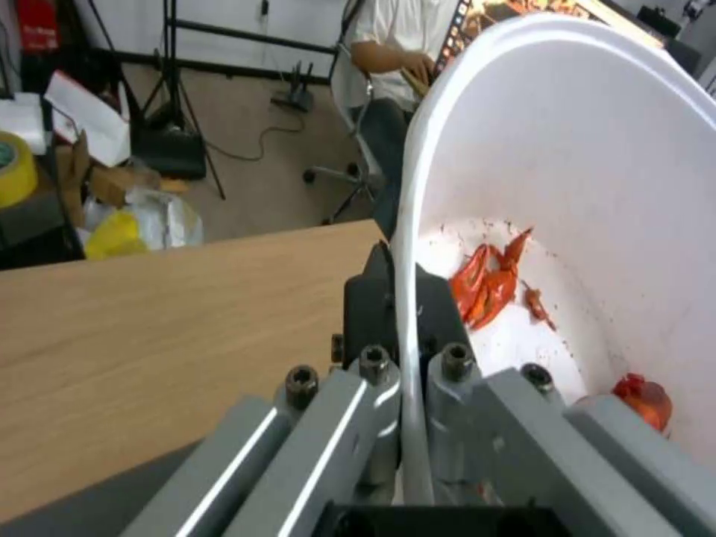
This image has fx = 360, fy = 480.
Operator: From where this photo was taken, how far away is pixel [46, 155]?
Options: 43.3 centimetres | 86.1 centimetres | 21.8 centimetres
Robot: 86.1 centimetres
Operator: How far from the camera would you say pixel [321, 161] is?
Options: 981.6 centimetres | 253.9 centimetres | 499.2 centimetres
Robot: 253.9 centimetres
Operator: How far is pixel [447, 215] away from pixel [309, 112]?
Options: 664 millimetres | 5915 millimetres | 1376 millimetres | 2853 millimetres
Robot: 2853 millimetres
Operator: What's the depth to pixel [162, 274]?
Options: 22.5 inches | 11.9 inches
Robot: 22.5 inches
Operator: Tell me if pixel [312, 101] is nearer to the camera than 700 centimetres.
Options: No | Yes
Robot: Yes
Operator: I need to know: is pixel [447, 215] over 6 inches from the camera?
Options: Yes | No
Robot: Yes
